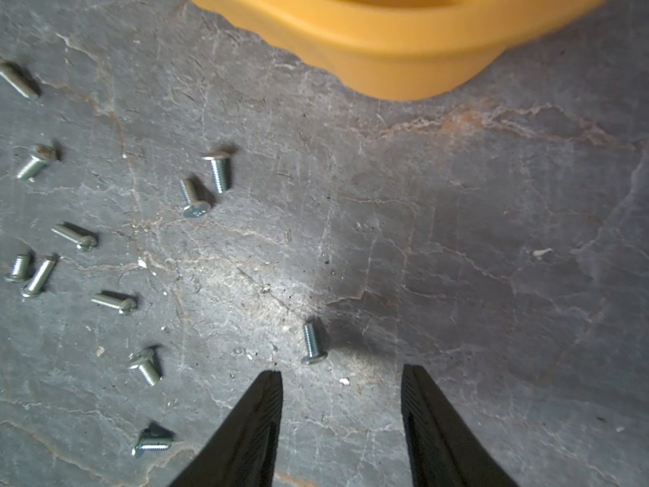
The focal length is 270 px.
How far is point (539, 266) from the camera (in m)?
0.106
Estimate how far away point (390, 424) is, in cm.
12.3
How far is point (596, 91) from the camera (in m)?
0.096
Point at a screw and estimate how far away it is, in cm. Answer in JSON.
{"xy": [32, 288], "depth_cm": 14.1}
